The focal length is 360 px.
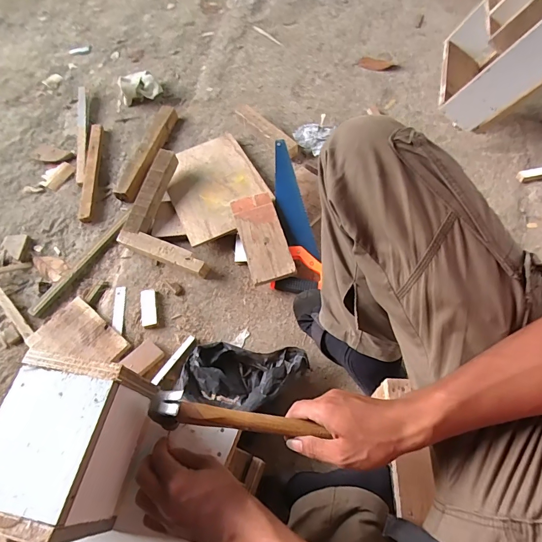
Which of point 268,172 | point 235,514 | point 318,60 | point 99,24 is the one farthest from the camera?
point 99,24

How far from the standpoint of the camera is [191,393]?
672 mm

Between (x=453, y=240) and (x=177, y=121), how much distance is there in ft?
3.294

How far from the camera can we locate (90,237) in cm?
94.9

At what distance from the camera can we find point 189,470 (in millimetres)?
381

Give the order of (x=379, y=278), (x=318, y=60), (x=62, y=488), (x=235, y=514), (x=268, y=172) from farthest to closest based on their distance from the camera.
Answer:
1. (x=318, y=60)
2. (x=268, y=172)
3. (x=379, y=278)
4. (x=235, y=514)
5. (x=62, y=488)

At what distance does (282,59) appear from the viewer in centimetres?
126.2

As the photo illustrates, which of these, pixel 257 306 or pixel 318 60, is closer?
pixel 257 306

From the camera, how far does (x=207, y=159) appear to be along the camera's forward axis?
39.96 inches

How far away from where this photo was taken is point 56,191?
1.048 m

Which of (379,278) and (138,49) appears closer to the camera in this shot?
(379,278)

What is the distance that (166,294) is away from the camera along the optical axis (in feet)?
2.765

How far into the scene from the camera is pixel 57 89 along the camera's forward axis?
48.91 inches

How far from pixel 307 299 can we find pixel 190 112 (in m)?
0.751

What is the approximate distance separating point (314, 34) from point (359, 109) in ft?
1.445

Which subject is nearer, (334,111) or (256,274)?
(256,274)

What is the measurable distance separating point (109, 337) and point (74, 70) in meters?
1.101

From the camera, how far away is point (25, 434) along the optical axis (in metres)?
0.347

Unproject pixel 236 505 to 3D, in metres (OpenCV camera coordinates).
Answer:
(-0.035, 0.238, 0.366)

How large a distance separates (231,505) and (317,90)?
3.813ft

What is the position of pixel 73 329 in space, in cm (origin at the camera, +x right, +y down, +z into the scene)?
(-43.8, 12.9, 80.0)

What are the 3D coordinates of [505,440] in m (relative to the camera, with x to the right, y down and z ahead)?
(0.224, 0.162, 0.346)

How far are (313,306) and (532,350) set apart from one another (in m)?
0.461
